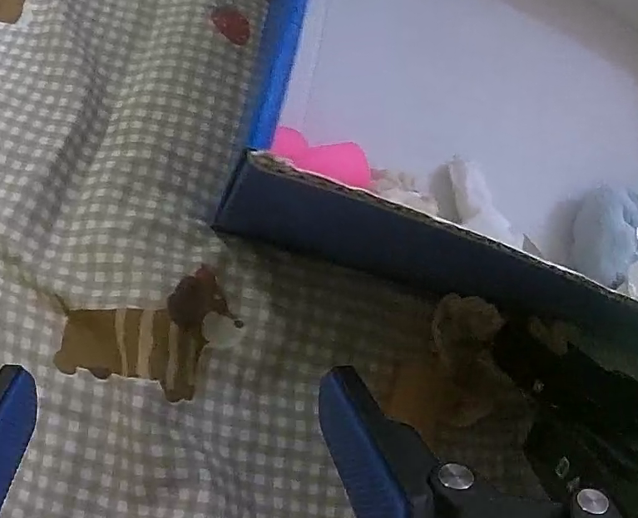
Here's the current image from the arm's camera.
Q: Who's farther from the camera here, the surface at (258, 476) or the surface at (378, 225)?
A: surface at (258, 476)
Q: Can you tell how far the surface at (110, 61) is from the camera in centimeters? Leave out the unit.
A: 22
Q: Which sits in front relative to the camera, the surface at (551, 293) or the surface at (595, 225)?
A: surface at (551, 293)
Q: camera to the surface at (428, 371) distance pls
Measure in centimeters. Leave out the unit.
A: 20
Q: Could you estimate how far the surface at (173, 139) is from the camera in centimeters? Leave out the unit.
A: 21
